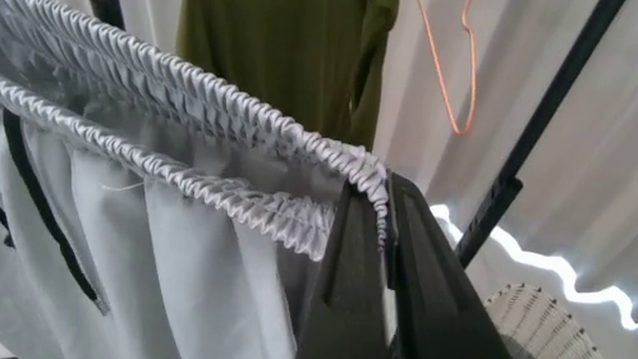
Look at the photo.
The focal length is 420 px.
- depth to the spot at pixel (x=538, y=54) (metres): 1.032
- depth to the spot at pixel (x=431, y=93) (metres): 1.275
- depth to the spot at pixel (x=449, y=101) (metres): 1.245
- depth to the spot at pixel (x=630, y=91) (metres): 0.970
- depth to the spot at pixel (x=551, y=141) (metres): 1.143
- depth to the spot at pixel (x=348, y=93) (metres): 0.681
